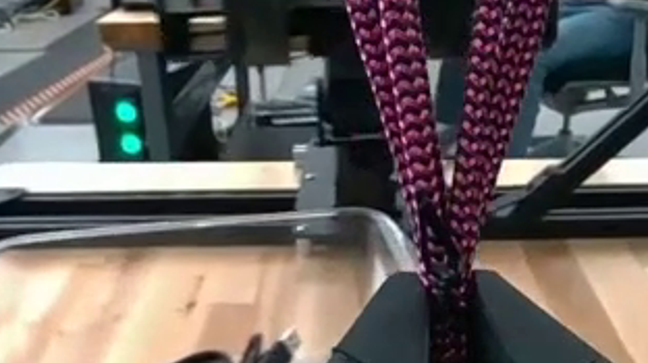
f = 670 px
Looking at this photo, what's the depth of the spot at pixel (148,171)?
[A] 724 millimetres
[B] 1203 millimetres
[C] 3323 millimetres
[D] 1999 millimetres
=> A
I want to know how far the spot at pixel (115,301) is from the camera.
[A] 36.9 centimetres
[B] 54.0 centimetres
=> B
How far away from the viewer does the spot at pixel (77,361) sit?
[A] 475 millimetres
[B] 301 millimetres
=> A
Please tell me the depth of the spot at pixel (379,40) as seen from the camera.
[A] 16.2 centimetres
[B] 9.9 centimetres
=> B
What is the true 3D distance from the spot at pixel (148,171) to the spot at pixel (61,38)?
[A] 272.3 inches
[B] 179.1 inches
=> B
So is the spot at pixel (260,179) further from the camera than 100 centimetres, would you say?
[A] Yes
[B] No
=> B
